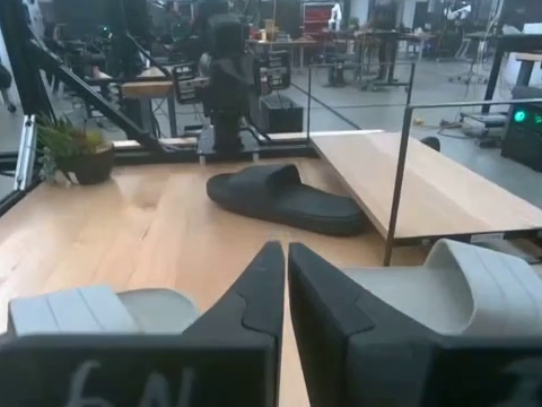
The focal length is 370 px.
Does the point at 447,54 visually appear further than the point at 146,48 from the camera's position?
Yes

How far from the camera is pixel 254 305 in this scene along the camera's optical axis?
0.067 m

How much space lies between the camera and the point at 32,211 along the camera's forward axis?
53.3 centimetres

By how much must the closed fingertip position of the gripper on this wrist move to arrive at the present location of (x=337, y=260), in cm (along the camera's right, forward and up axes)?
(7.0, 31.4, -4.7)

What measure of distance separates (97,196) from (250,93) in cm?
30.0

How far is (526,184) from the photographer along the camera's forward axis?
2.775 meters

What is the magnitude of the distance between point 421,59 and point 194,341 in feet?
17.902

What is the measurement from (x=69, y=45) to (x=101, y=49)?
0.191m

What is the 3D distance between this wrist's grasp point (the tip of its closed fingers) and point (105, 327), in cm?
19.6

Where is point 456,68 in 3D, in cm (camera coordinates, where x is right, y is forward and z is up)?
(233.5, 471.5, 170.1)

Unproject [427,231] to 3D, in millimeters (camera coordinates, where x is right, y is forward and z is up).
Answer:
(164, 395, -29)

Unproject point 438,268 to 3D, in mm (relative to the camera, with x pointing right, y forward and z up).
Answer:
(159, 356, -62)

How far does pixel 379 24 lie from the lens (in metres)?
4.591

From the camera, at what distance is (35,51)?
0.609 meters

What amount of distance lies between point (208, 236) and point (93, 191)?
0.261m

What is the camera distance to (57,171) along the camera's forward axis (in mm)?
626

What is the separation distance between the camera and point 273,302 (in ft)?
0.224

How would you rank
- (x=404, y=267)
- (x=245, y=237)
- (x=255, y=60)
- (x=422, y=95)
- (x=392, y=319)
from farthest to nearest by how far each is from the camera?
(x=422, y=95), (x=255, y=60), (x=245, y=237), (x=404, y=267), (x=392, y=319)

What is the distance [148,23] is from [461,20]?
4.074 meters

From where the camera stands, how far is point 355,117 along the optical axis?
3890 mm

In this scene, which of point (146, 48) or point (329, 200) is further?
point (146, 48)

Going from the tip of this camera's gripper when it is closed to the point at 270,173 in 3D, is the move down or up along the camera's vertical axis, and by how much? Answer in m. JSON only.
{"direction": "up", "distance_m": 0.059}

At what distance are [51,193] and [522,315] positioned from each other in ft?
2.110

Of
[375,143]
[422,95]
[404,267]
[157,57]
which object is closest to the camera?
[404,267]

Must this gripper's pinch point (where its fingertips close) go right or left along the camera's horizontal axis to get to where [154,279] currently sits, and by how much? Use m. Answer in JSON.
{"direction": "left", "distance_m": 0.131}

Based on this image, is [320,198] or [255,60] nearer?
[320,198]

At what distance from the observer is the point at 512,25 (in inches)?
139.79
